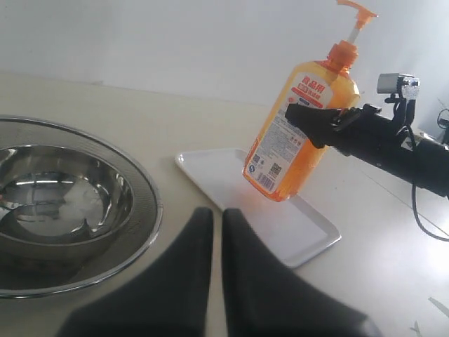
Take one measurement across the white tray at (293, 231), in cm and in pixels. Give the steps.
Actual size ≈ 25.8 cm
Edge pixels: (199, 151), (318, 252)
Size in pixels = √((318 − 199)² + (252 − 151)²) = 156 px
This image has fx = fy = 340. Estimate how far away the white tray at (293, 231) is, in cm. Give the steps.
Distance = focal length × actual size ÷ size in pixels = 340 × 25.8 ÷ 156 = 56.2 cm
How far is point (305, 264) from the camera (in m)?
0.458
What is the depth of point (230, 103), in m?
0.931
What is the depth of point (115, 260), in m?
0.269
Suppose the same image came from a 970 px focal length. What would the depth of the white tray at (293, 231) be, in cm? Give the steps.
Distance = focal length × actual size ÷ size in pixels = 970 × 25.8 ÷ 156 = 160.4 cm
